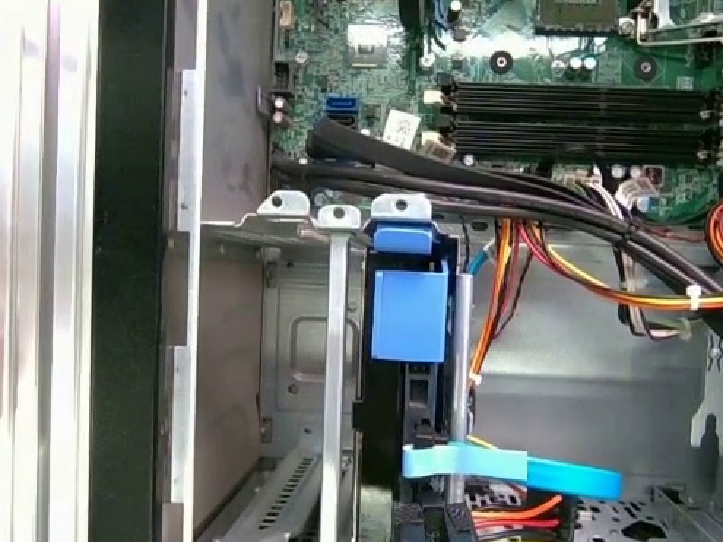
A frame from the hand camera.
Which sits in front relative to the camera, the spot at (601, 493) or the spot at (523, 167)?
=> The spot at (601, 493)
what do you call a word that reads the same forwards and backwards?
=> it's called a palindrome, like "level".
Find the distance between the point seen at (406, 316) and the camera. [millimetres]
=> Approximately 166 mm
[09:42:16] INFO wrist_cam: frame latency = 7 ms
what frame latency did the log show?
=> the log showed a frame latency of 7 ms.
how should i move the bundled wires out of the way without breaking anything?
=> make sure the power is off, then ease them aside gently without tugging on the connectors.
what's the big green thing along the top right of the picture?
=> that's a computer circuit board, with chips and slots on it.
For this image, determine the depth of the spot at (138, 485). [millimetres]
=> Approximately 157 mm
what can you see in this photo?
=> there's an open metal computer case with a green circuit board, black slots, bundles of colored wires, metal brackets, a blue plastic part and a light blue strap.
